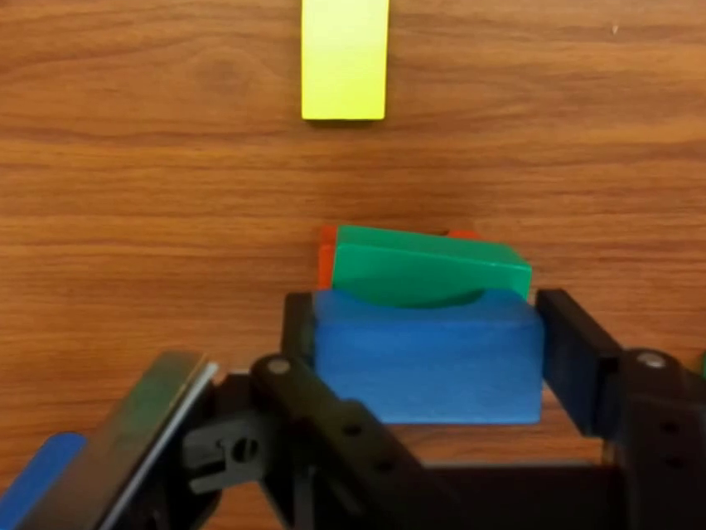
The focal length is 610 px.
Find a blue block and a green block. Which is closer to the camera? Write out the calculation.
Blue block: at (427, 366), depth ≈ 15.8 cm
Green block: at (411, 270), depth ≈ 17.8 cm
Depths: 15.8 < 17.8
Answer: blue block
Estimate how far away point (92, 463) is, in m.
0.09
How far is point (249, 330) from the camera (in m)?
0.26
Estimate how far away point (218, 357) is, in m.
0.27
